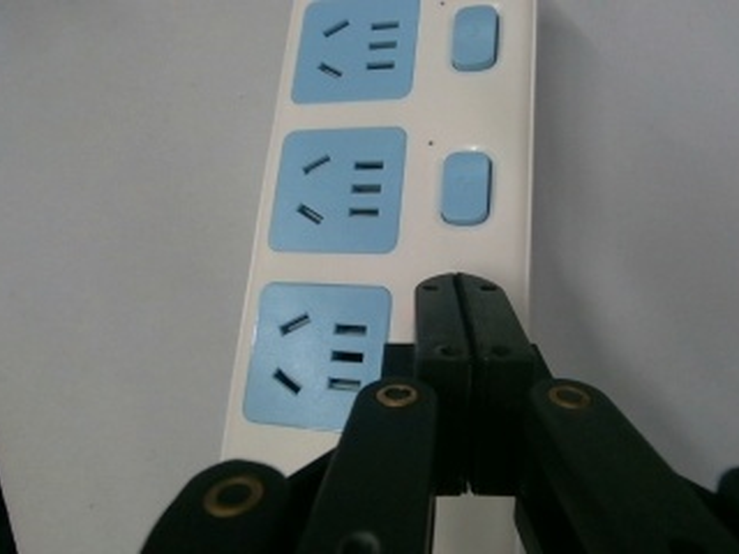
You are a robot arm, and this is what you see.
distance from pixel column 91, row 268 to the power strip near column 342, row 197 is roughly 10.9 centimetres
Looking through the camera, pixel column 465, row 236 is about 11.7 centimetres away.
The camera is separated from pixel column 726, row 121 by 13.4 centimetres.
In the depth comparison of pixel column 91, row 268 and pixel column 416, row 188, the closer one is pixel column 416, row 188.
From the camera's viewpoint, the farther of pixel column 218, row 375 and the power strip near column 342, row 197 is pixel column 218, row 375.
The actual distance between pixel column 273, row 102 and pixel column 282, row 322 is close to 9.2 centimetres.
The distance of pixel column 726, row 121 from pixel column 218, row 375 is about 16.7 centimetres.
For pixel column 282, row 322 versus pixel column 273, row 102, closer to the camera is pixel column 282, row 322.
